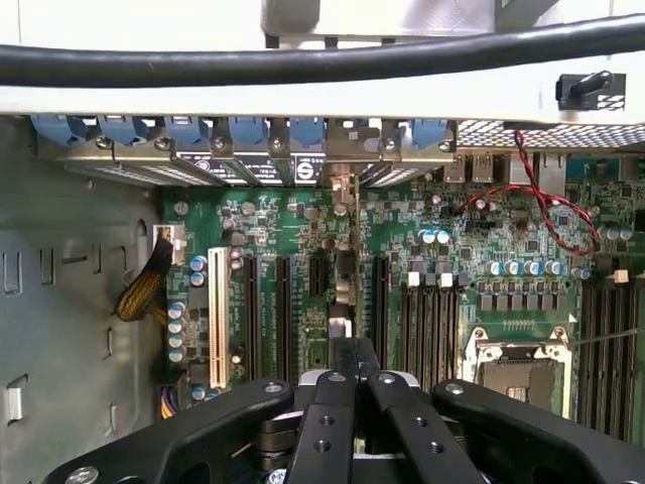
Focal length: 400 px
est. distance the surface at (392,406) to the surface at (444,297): 0.172m
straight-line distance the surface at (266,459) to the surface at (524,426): 0.063m
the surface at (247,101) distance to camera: 0.098m
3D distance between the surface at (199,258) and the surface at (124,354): 0.068m
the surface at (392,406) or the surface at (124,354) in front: The surface at (392,406)
